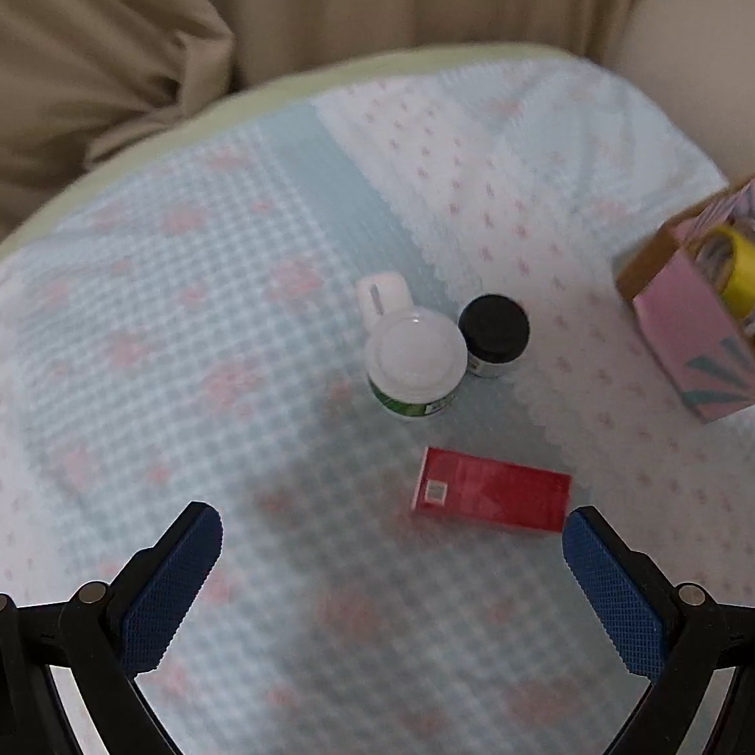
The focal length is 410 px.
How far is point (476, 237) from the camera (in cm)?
36.3
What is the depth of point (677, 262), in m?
0.259
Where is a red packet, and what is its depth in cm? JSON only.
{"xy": [472, 487], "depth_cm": 25.7}
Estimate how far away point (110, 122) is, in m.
0.399
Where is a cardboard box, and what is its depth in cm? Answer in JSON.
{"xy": [717, 368], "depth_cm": 26.7}
